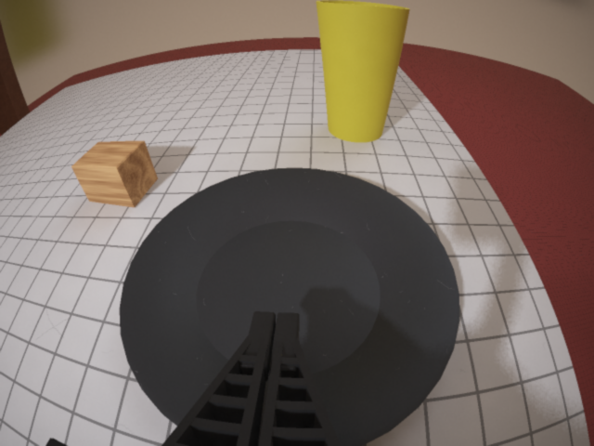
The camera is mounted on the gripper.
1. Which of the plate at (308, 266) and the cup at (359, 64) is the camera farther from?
the cup
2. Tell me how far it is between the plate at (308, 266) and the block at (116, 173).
about 13.7 cm
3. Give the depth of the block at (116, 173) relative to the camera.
about 16.8 cm
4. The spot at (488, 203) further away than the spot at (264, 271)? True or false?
true
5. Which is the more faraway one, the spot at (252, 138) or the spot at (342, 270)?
the spot at (252, 138)
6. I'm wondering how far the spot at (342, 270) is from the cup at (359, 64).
about 14.4 cm
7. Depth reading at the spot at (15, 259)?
about 15.5 cm
